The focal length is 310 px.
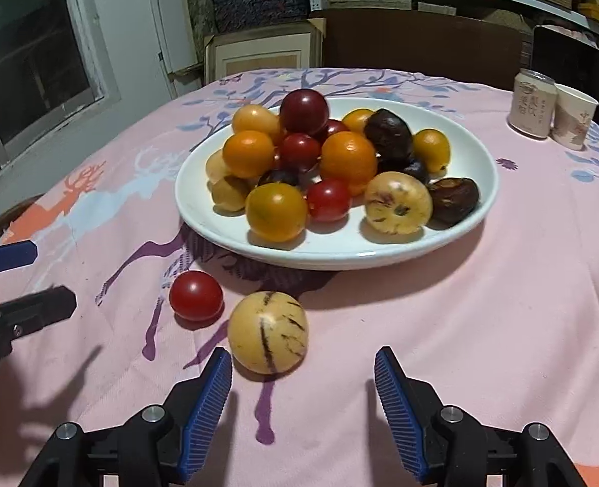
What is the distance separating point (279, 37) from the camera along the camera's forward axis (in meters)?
1.193

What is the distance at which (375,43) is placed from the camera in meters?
1.083

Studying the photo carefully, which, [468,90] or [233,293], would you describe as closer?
[233,293]

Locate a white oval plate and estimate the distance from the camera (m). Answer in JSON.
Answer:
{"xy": [465, 152], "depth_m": 0.235}

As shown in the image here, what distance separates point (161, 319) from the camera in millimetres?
176

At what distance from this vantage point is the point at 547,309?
0.468ft

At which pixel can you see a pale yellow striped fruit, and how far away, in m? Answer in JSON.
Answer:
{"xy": [268, 332], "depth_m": 0.132}

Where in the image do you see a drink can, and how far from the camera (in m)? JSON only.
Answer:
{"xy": [532, 104], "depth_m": 0.297}

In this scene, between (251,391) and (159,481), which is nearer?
(159,481)

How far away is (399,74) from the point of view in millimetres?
511

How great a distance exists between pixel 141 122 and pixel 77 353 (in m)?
0.450

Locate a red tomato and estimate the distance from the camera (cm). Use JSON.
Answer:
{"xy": [196, 295], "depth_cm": 16.2}

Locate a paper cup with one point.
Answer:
[574,118]

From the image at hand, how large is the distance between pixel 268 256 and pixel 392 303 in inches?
2.86

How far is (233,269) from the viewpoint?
201mm

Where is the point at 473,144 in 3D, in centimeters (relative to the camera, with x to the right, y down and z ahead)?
(14.8, -8.8, 22.9)

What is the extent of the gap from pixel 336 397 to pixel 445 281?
9.5 centimetres

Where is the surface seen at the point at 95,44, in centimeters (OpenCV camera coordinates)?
(-88.6, -90.1, 94.7)

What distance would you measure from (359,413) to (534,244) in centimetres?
17.7

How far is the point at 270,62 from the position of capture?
126.7 cm

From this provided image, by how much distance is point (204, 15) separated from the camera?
131.5 centimetres

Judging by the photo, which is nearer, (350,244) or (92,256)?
(350,244)
